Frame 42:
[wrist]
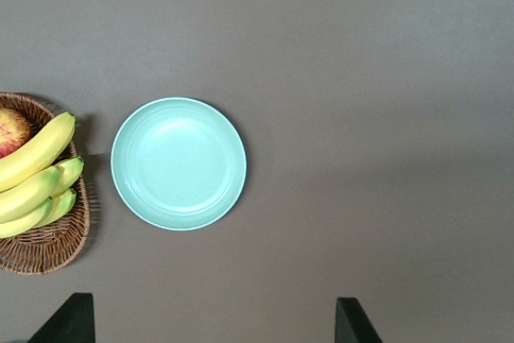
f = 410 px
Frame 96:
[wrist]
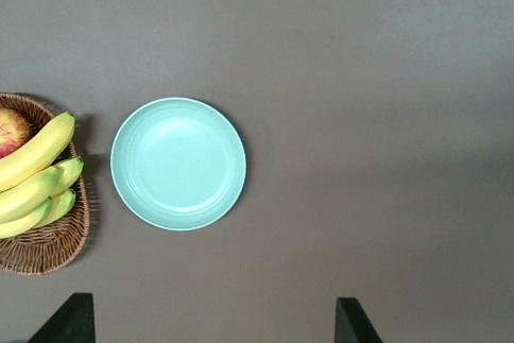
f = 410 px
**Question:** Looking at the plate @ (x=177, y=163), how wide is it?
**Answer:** 7.9 inches

